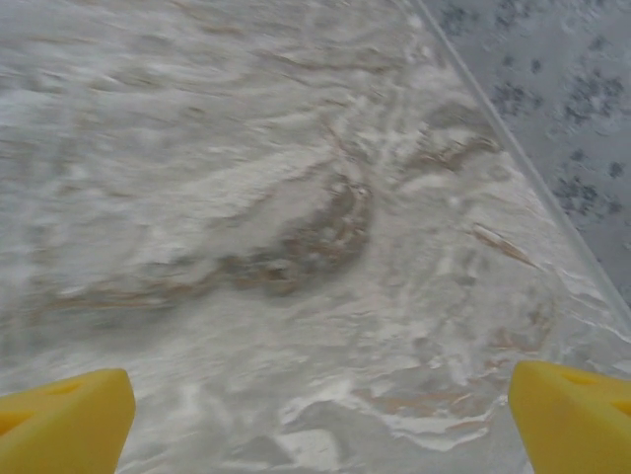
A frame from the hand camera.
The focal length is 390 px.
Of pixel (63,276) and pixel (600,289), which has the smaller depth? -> pixel (63,276)
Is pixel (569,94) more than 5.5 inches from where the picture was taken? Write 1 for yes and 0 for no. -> 1
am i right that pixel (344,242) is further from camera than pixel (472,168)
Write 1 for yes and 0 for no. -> 0
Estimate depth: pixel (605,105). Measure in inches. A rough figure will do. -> 12 inches
